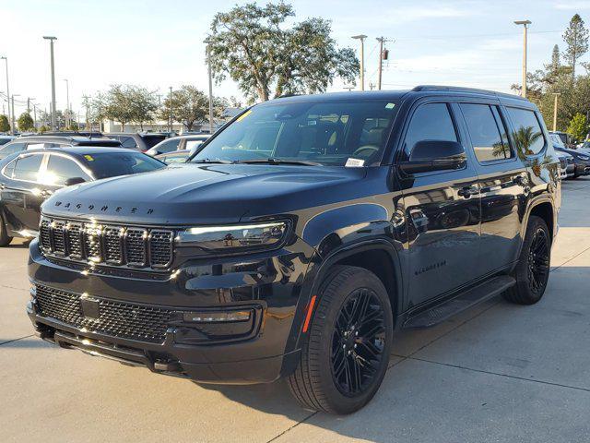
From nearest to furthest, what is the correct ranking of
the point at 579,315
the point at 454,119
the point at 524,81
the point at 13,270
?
the point at 454,119, the point at 579,315, the point at 13,270, the point at 524,81

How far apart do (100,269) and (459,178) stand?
8.48 feet

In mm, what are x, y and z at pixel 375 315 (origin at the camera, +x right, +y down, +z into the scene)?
(468, 543, 3697)

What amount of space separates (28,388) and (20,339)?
112cm

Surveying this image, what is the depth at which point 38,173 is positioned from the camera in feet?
29.8

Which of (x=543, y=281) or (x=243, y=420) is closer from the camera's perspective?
(x=243, y=420)

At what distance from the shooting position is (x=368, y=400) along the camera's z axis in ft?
12.2

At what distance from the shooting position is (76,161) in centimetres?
884

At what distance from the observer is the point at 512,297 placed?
235 inches

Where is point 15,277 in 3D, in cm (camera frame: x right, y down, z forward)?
(-325, 65, 739)

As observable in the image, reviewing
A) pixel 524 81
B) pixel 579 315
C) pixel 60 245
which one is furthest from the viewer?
pixel 524 81

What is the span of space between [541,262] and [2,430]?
4.83 metres

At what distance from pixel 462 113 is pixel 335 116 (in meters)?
1.11

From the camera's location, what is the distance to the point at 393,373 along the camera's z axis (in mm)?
4266

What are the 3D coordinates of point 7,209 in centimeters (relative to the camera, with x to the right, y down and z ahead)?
(-415, -17, 921)

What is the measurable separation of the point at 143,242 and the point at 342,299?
1.07 m

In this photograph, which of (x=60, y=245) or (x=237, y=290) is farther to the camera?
(x=60, y=245)

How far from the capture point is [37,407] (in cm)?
379

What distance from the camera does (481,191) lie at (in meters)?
4.80

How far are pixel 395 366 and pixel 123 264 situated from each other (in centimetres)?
210

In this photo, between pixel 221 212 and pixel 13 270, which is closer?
pixel 221 212

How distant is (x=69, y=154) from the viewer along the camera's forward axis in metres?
8.95

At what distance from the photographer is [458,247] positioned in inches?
176
